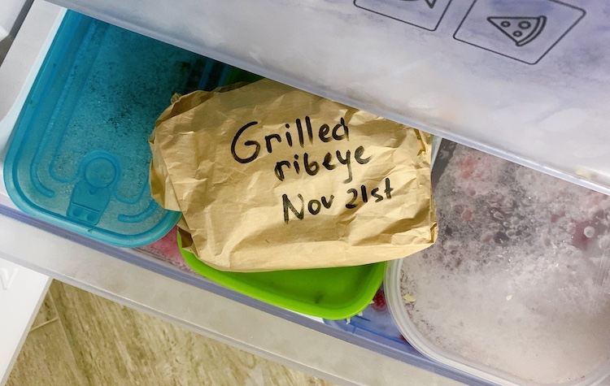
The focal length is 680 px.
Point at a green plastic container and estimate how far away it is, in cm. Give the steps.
Pixel: (302, 286)
Edges: (186, 262), (375, 292)
Size in pixels = √((375 − 186)² + (292 − 262)²) = 191 px
Actual size ≈ 15.7 cm
Depth = focal length × actual size ÷ size in pixels = 680 × 15.7 ÷ 191 = 55.9 cm
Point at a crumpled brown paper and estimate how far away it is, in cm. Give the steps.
Pixel: (291, 179)
Edges: (152, 153), (433, 204)
Size in pixels = √((433 − 152)² + (204 − 153)²) = 286 px
Actual size ≈ 20.0 cm
Depth = focal length × actual size ÷ size in pixels = 680 × 20.0 ÷ 286 = 47.6 cm
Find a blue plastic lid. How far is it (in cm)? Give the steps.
Pixel: (100, 130)
Edges: (66, 227), (132, 32)
Size in pixels = √((132 − 66)² + (227 − 32)²) = 206 px
Actual size ≈ 16.8 cm
Depth = focal length × actual size ÷ size in pixels = 680 × 16.8 ÷ 206 = 55.5 cm
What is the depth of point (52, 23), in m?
0.54
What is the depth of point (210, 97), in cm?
49.6
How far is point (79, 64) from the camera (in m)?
0.56
